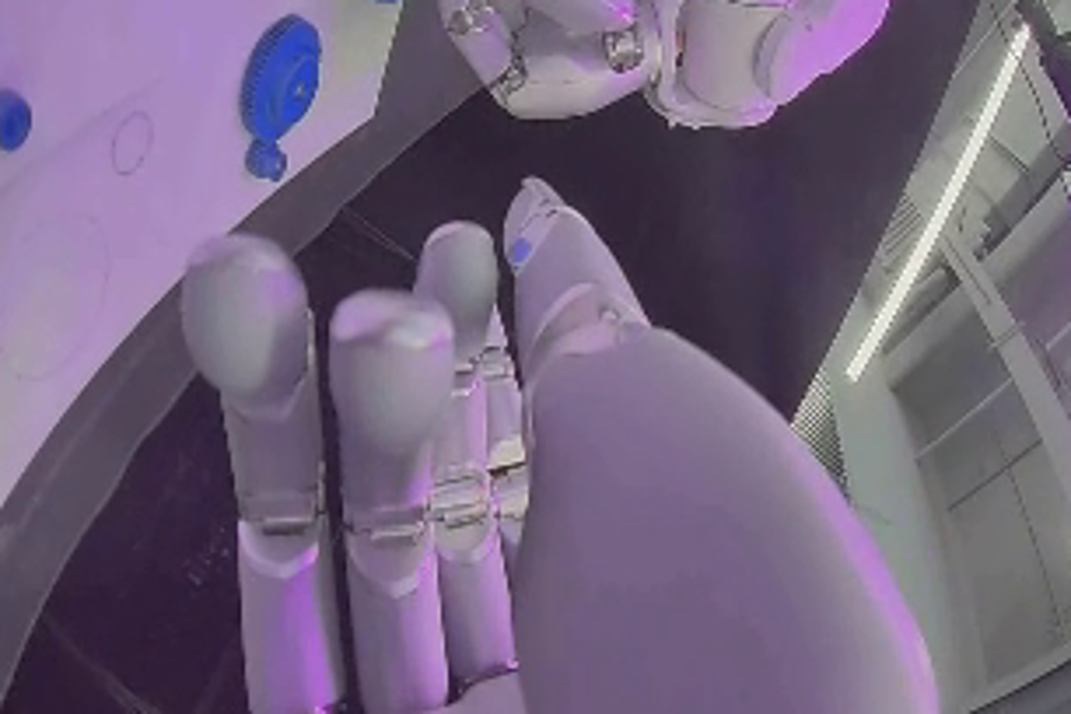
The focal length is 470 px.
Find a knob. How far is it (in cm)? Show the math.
Position in the image: (281, 82)
Edges: (273, 142), (287, 17)
Size in the image = sqrt((287 - 273)**2 + (142 - 17)**2) = 126 px
Physical size ~ 5.8 cm
Distance = focal length * physical size / size in the image = 470 * 5.8 / 126 = 21.6 cm
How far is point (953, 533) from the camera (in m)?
2.397
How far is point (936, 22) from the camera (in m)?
0.998
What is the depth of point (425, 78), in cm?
46.1
